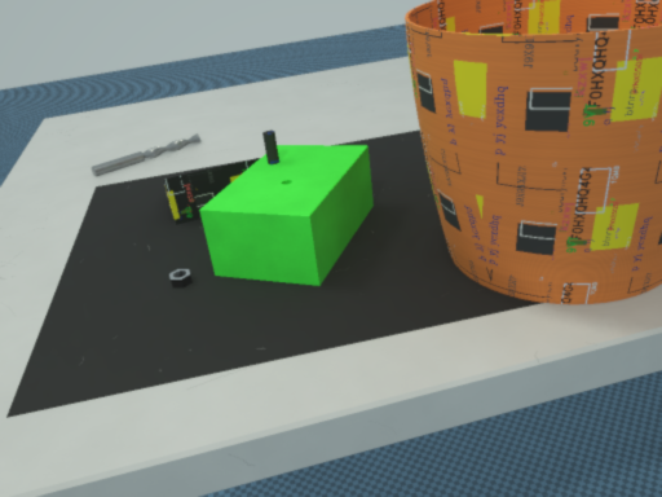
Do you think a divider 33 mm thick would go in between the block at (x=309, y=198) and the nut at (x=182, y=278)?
no
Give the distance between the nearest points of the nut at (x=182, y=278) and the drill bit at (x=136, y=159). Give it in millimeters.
249 mm
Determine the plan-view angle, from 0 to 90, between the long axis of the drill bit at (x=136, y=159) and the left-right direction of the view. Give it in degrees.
37 deg
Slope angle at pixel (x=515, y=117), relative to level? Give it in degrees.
85 deg
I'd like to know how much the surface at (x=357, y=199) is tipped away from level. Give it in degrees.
90 deg
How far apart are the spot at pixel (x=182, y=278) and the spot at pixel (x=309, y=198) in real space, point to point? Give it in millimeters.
97 mm
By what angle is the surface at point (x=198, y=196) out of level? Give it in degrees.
90 deg
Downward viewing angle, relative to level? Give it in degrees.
28 deg
